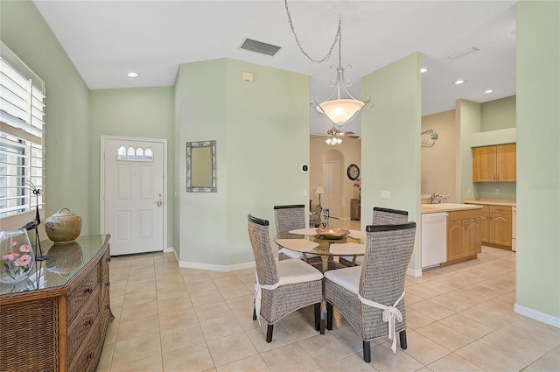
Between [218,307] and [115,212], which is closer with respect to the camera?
[218,307]

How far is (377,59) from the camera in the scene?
152 inches

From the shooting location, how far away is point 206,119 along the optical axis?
3994 millimetres

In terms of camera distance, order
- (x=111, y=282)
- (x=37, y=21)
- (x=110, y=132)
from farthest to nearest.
(x=110, y=132) → (x=111, y=282) → (x=37, y=21)

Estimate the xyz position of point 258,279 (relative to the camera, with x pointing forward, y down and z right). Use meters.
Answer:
(2.36, 0.81, -0.19)

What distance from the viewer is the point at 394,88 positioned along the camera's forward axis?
155 inches

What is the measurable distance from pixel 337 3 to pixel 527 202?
266 centimetres

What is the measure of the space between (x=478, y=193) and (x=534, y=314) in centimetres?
419

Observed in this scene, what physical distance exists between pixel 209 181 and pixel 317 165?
6.36 m

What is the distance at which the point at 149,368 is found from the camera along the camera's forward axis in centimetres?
189

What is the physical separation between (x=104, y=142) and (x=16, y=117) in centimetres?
277

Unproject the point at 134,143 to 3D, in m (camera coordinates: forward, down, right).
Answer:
(4.75, -0.73, -2.55)

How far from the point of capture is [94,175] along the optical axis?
4.52 meters

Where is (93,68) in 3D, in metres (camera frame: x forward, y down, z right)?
(3.84, -1.66, -2.64)

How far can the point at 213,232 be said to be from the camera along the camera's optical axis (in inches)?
157

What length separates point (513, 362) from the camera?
6.37 feet

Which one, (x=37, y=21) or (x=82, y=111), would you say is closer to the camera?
(x=37, y=21)

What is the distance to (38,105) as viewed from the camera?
243cm

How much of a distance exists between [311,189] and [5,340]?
9.04 metres

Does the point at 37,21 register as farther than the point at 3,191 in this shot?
Yes

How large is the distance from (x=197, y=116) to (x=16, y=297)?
10.7 feet

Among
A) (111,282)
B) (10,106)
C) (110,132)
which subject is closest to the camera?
(10,106)

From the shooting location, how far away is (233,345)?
7.11 feet
